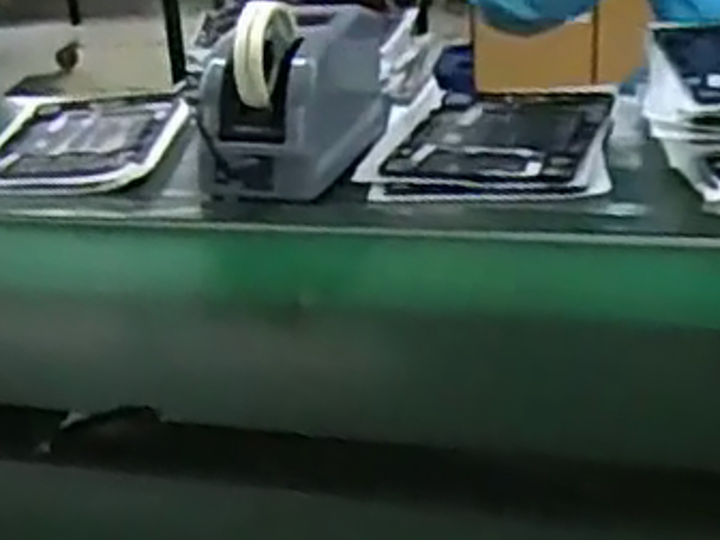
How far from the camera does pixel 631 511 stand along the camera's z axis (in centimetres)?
89.7

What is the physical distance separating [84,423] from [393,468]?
0.225 meters

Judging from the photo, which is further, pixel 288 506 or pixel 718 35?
pixel 718 35

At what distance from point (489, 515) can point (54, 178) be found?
52.0 centimetres

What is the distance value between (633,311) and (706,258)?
0.244 feet

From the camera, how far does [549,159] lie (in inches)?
43.01

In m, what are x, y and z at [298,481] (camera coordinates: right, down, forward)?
(-0.043, 0.142, 0.826)

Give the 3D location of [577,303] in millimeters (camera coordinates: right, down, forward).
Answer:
(184, 30, 1108)

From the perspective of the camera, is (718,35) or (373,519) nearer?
(373,519)

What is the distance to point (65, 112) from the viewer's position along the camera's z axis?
1314mm

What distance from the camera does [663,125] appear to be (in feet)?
3.498

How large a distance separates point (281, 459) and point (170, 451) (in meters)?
0.081

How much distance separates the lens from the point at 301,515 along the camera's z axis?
0.830 meters

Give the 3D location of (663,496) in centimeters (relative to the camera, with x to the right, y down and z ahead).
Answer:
(20.6, 15.8, 89.2)

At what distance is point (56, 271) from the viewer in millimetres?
1206

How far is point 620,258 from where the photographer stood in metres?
1.094

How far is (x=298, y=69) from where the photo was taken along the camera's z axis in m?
1.042

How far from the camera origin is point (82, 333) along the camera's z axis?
125.5 cm

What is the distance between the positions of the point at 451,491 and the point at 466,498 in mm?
12
